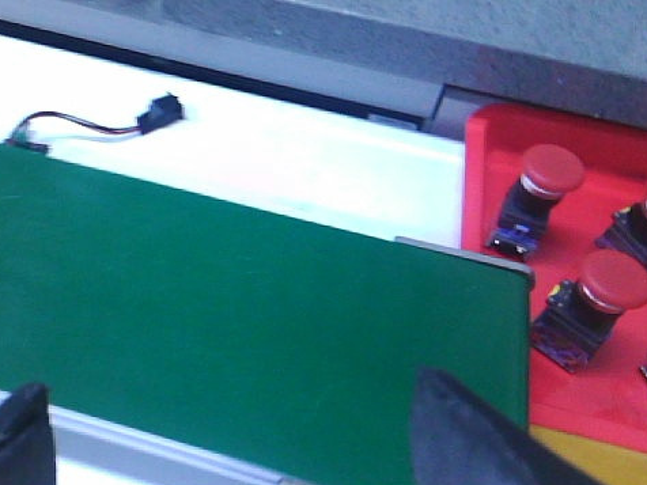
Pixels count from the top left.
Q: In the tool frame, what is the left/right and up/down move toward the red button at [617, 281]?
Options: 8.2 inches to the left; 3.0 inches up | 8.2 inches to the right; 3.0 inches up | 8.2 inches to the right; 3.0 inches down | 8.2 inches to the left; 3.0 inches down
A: 8.2 inches to the right; 3.0 inches down
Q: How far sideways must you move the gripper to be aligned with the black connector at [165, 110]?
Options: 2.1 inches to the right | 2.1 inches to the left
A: 2.1 inches to the left
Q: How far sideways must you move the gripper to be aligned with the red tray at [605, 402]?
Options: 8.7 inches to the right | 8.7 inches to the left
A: 8.7 inches to the right
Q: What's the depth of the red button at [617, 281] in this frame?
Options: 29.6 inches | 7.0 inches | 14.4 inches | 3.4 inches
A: 14.4 inches
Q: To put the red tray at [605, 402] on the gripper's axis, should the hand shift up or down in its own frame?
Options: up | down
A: down
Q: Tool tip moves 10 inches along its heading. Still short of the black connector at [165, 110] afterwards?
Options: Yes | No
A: Yes
